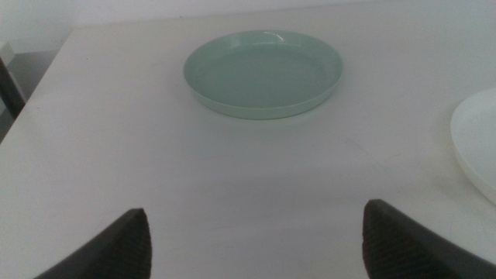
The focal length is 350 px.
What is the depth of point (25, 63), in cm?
61.8
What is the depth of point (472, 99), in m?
0.357
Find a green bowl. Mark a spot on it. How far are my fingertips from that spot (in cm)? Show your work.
Where the fingertips would meet: at (262, 225), depth ~ 11.9 cm
Green bowl: at (263, 71), depth ~ 43.5 cm
Ahead = object depth - fingertip depth = 43.5 - 11.9 = 31.6 cm
Right of the fingertips ~ 1.1 cm
Down from the fingertips ~ -11.5 cm
Straight-line distance = sqrt(ahead**2 + right**2 + down**2) = sqrt(31.6**2 + 1.1**2 + (-11.5)**2) = 33.6 cm
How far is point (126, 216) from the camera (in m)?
0.107
